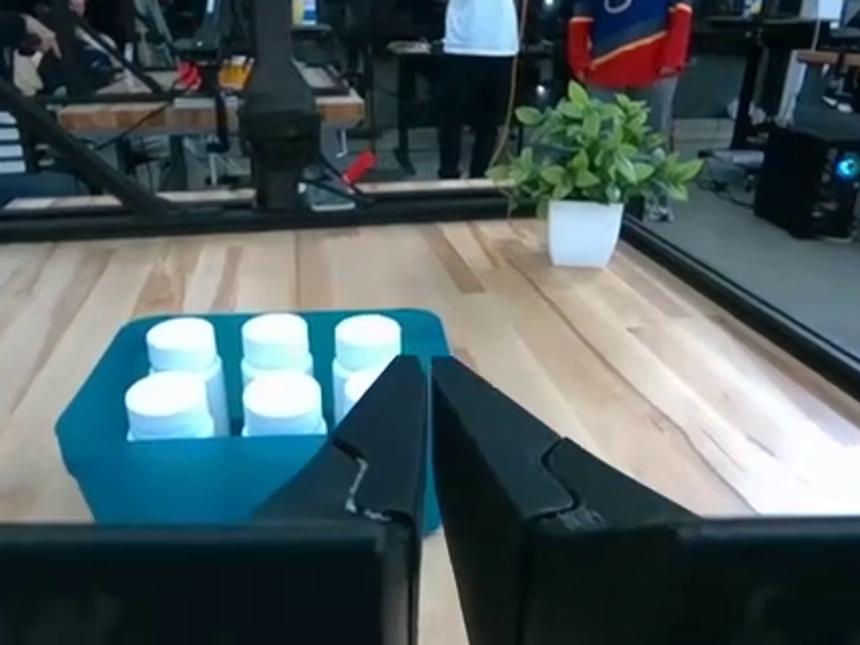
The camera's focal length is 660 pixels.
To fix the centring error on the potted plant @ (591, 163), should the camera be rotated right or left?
right

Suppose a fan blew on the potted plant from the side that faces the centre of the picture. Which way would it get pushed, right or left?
right

